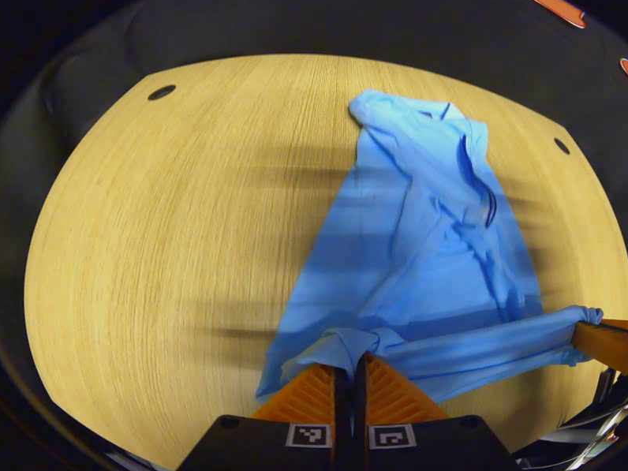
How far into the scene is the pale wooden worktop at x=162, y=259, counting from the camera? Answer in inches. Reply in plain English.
8.4in.

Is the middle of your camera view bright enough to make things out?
Yes, the middle of the view is well lit and easy to make out.

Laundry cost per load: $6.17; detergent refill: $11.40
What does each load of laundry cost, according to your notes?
$6.17

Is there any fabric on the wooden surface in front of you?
Yes, there is.

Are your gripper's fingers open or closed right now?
Closed, or nearly so.

